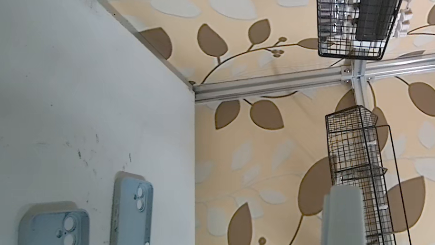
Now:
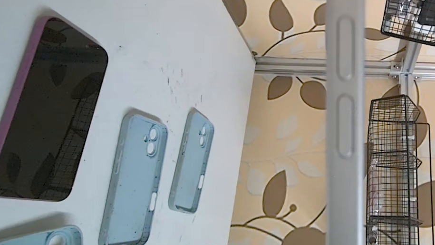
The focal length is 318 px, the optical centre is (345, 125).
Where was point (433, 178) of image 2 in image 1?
[401, 180]
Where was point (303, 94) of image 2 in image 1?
[253, 117]
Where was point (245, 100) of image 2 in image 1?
[189, 136]
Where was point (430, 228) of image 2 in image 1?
[406, 232]
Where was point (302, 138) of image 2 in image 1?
[260, 164]
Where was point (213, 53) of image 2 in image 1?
[137, 101]
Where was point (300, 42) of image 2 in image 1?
[240, 63]
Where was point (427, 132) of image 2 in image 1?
[388, 133]
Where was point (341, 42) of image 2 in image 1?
moved
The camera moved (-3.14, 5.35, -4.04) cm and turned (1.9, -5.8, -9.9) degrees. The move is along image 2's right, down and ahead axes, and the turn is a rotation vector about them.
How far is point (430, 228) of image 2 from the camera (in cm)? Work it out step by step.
Same point in image 1: (406, 232)
Lens distortion: small, but non-square pixels can throw off triangulation
Depth by eye: about 74.6 cm
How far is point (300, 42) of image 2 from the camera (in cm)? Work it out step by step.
Same point in image 1: (240, 63)
Lens distortion: small, but non-square pixels can throw off triangulation
Depth by eye: about 80.8 cm
